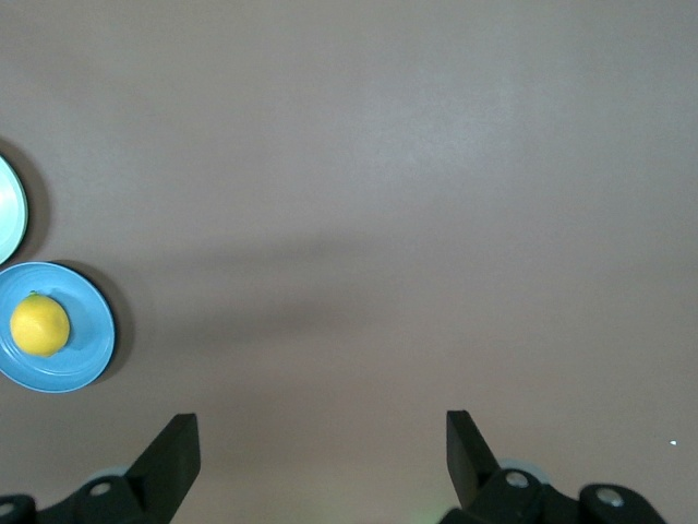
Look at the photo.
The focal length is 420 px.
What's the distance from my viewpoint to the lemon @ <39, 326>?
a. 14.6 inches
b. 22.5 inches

b

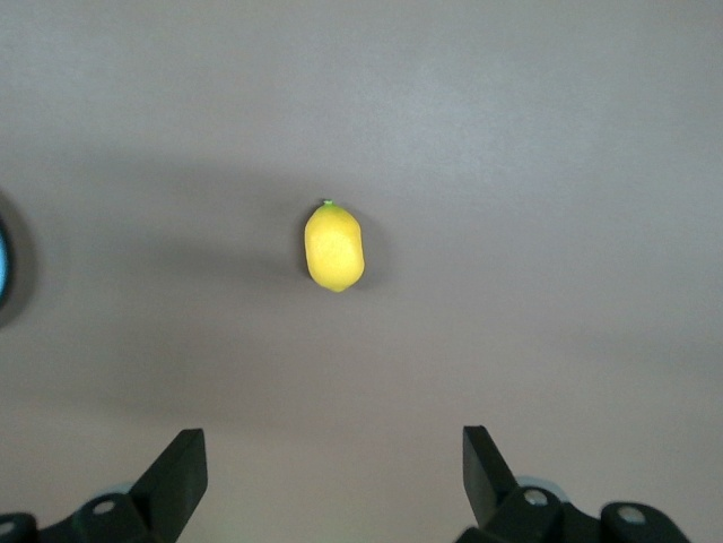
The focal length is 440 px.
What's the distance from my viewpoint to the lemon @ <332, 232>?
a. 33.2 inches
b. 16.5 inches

b

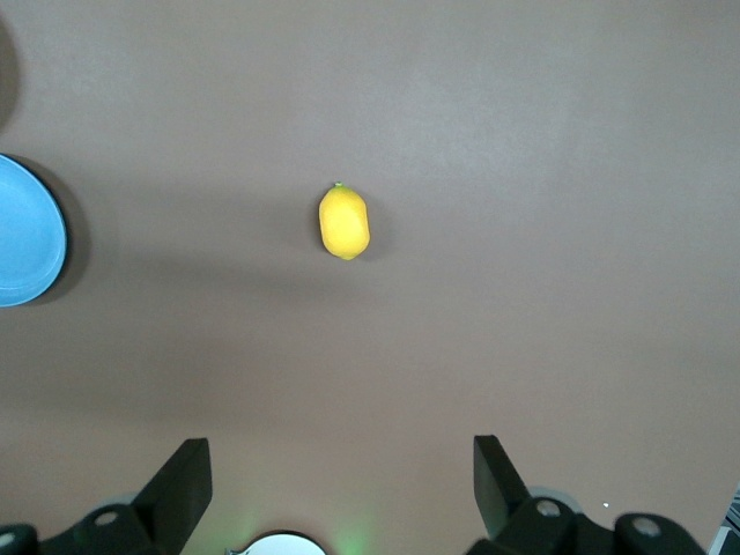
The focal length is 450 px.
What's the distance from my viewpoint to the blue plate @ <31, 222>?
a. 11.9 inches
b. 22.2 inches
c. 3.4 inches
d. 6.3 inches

b

